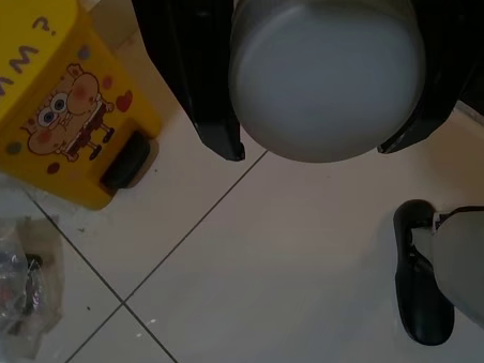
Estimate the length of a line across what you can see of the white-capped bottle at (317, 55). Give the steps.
Real size ~ 3.4 cm
Edges: (230, 55), (424, 55)
Size in pixels = 424 - 230 = 194 px
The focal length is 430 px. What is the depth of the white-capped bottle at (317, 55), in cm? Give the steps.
Depth = focal length * real size / size in pixels = 430 * 3.4 / 194 = 7.5 cm
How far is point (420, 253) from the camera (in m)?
0.55
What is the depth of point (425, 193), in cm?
62.0
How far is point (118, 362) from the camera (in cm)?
60.9
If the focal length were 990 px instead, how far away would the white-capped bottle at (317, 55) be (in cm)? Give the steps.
Depth = focal length * real size / size in pixels = 990 * 3.4 / 194 = 17.4 cm
